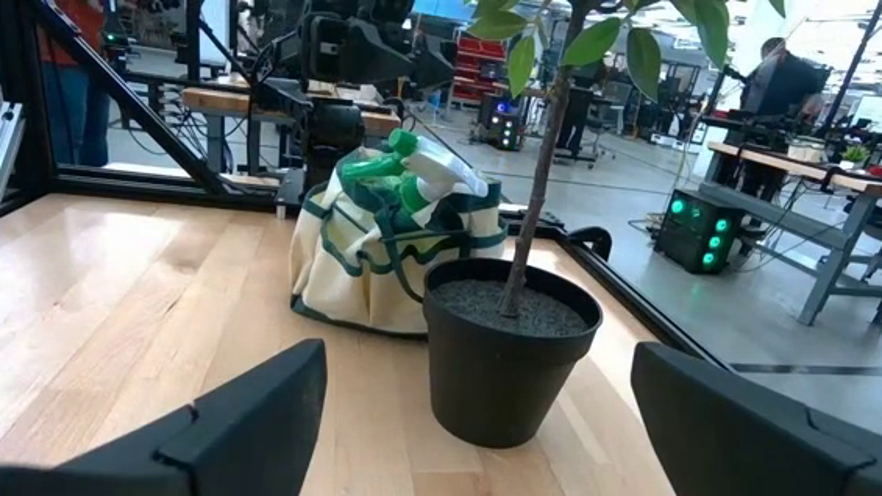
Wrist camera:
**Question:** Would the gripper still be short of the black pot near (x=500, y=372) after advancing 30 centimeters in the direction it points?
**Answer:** No.

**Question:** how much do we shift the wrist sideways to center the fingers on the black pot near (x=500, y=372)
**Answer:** Right 2.6 centimeters.

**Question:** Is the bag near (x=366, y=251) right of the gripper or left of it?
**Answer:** Left.

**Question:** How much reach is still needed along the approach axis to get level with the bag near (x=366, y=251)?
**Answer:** 28.7 centimeters.

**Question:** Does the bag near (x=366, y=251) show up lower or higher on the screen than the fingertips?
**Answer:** Higher.

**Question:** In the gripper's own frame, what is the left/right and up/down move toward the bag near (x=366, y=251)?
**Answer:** Left 6.8 centimeters / down 6.5 centimeters.

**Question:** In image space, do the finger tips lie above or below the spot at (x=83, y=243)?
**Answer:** Below.

